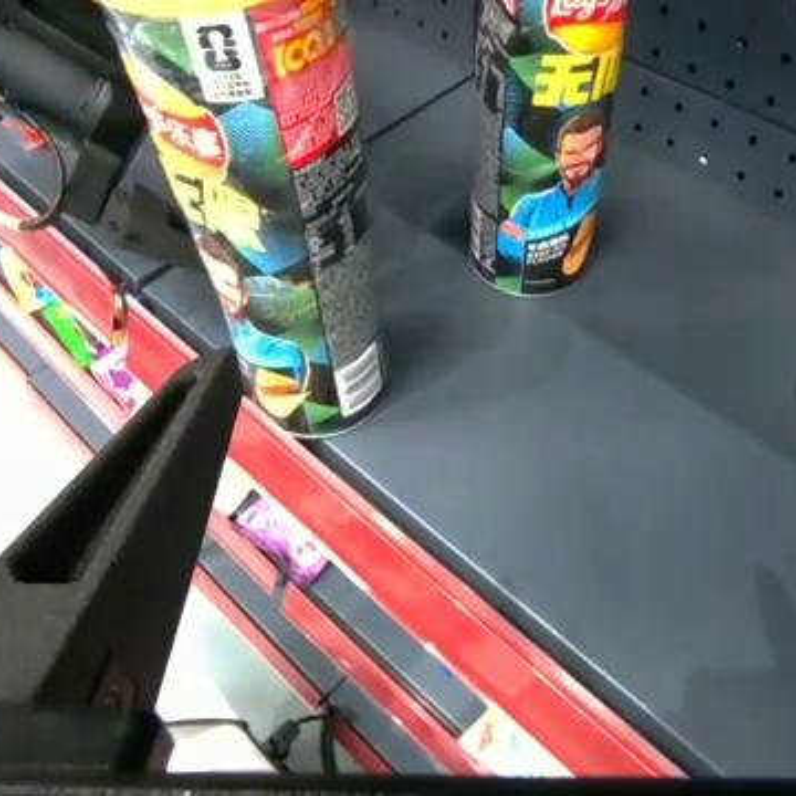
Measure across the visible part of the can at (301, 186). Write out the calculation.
True size ≈ 6.0 cm
Opposite edges: (191, 227), (363, 163)
Apparent size = √((363 - 191)² + (227 - 163)²) = 184 px
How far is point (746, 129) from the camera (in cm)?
41.4
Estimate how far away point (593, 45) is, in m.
0.274
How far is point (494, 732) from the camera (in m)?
0.643
